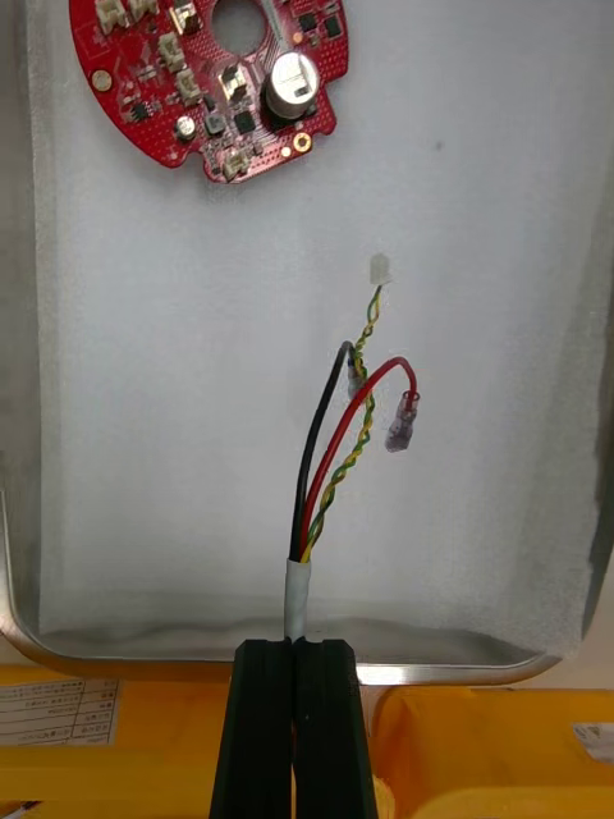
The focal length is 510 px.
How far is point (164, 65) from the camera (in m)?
0.165
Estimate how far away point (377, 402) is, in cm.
21.6
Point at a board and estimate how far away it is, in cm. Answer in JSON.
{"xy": [211, 77], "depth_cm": 16.9}
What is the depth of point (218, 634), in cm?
23.1
